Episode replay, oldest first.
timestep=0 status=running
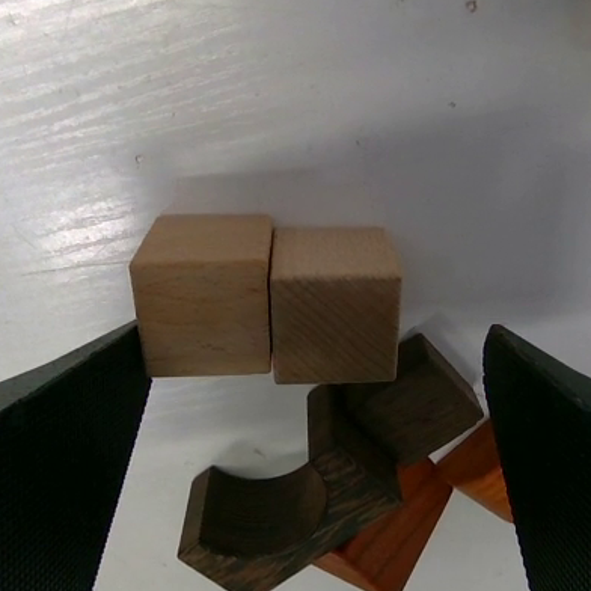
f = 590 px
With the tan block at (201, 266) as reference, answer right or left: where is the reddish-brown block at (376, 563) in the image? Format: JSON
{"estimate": "right"}
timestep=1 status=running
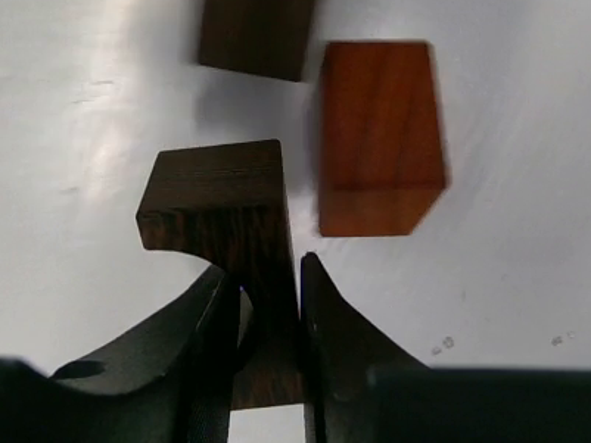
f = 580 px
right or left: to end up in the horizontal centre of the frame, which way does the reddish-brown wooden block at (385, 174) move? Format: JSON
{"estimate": "left"}
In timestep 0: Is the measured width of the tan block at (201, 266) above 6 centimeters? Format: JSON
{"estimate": false}
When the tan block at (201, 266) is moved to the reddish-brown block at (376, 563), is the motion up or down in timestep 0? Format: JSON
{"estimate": "down"}
